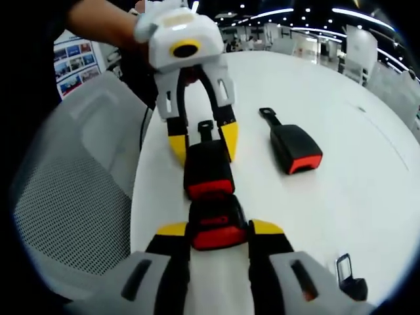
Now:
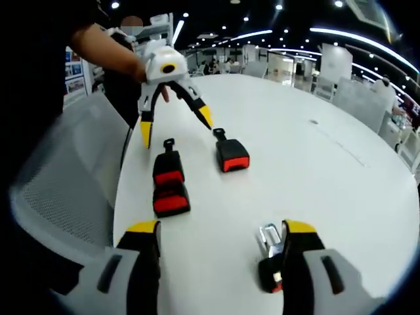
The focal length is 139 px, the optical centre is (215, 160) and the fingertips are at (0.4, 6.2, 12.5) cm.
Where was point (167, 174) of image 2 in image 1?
[209, 183]
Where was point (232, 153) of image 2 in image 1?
[302, 149]
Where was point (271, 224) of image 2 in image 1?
[346, 255]
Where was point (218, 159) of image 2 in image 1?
[276, 153]
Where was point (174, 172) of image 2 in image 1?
[222, 180]
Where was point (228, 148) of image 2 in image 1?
[293, 142]
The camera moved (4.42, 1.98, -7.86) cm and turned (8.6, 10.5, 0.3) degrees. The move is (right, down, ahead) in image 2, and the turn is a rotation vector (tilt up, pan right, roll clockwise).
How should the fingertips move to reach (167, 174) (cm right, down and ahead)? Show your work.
Match in image 1: (209, 183)
Lens distortion: small
With the camera's turn undone = (209, 183) rotated by (-8.6, -10.5, -0.3) degrees = (182, 206)
Disparity in y = 206 - 174 = 32 px
Pixels from centre = 206 - 160 = 46 px
Depth = (focal length * move down - pixels from centre * move ahead) / disparity = (139 * 1.98 - 46 * (-7.86)) / 32 = (275.22 - (-361.56)) / 32 = 636.78 / 32 = 19.9 cm
Right of the camera: about -7.2 cm
Down from the camera: about 2.0 cm
From the fingertips = (right, down, depth) - fingertips = (-7.2, 2.0, 19.9) - (0.4, 6.2, 12.5) = (-7.6, -4.2, 7.4) cm
Between the fingers? no
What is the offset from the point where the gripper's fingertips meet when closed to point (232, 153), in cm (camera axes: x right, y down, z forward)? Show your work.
Match in image 1: (302, 149)
Lens distortion: too large to triangulate
Depth: about 23.1 cm
Right of the camera: about 2.9 cm
Down from the camera: about -1.3 cm
From the fingertips = (right, down, depth) - fingertips = (2.9, -1.3, 23.1) - (0.4, 6.2, 12.5) = (2.5, -7.5, 10.6) cm
Between the fingers? no
